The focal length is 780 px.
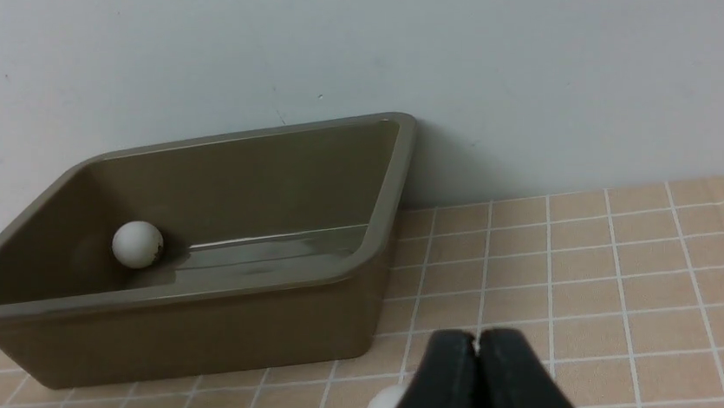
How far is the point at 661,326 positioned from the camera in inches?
18.82

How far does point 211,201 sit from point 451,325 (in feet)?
0.856

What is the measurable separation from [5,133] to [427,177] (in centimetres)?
37.9

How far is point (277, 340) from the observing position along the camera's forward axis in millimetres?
519

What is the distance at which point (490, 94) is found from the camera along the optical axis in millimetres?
616

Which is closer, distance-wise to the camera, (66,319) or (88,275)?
(66,319)

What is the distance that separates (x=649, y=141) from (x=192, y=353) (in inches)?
14.84

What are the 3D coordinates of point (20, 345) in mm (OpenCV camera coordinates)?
(-220, 91, 544)

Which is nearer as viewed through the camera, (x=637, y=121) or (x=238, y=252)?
(x=637, y=121)

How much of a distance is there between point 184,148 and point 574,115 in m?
0.323

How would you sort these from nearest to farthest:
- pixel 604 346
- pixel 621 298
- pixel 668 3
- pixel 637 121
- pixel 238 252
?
pixel 604 346, pixel 621 298, pixel 668 3, pixel 637 121, pixel 238 252

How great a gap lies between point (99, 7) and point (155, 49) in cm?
5.2

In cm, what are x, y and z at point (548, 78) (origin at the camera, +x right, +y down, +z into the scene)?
(14.4, -9.8, 59.8)

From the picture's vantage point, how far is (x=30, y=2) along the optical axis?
0.663 metres

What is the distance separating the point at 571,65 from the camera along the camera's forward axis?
1.929 feet

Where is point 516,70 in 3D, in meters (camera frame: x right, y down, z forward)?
(0.120, -0.104, 0.600)

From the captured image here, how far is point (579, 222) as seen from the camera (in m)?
0.599

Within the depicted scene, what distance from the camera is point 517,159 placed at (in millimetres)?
643

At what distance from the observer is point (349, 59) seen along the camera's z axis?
0.627m

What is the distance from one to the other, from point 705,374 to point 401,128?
287mm

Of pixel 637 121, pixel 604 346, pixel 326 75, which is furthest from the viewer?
pixel 326 75

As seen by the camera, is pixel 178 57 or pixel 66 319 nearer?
pixel 66 319

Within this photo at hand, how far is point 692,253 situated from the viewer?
53.2 centimetres
